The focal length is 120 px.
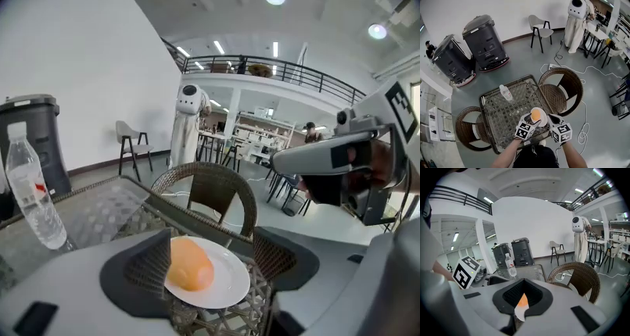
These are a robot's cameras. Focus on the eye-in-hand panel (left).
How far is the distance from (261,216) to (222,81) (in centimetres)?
404.8

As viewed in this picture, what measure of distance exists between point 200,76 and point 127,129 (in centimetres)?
361.5

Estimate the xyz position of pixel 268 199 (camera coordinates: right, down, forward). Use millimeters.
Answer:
(899, 482, 1660)

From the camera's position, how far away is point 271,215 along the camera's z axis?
4.639 ft

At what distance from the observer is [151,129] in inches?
87.99

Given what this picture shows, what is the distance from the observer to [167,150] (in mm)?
2891

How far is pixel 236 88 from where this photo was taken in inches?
131.30

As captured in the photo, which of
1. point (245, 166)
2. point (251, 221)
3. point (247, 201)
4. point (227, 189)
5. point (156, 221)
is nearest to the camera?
point (156, 221)

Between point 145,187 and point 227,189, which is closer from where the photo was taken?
point 145,187

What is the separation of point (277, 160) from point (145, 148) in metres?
1.706

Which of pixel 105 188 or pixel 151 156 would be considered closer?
pixel 105 188

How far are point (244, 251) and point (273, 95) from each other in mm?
4244

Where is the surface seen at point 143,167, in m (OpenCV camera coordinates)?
(-1.149, -0.013, 1.863)

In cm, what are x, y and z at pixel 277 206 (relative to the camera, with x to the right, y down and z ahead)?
(106.9, 59.1, 164.8)

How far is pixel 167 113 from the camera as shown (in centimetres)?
247.7

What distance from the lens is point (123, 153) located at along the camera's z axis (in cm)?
130.3

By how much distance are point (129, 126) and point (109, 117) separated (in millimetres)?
397

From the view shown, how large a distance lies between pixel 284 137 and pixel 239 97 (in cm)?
190.6

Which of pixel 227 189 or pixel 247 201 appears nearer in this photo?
pixel 247 201

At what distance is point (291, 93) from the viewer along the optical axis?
8.865 feet

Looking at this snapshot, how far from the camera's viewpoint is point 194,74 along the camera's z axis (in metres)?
3.682

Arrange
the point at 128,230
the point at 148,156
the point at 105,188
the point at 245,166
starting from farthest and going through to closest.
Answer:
1. the point at 245,166
2. the point at 148,156
3. the point at 105,188
4. the point at 128,230

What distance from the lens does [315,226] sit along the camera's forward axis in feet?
4.148
